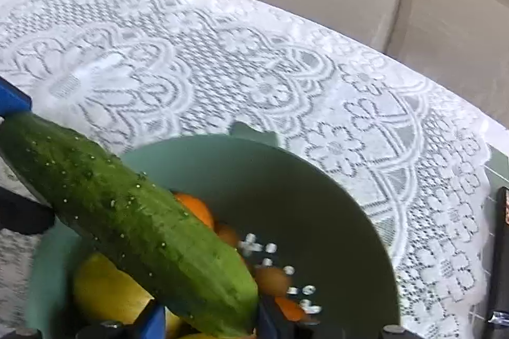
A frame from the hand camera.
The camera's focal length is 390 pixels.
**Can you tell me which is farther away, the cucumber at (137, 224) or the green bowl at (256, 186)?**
green bowl

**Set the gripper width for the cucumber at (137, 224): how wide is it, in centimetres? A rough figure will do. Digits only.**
3

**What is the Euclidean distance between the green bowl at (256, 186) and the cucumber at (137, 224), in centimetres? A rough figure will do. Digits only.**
14

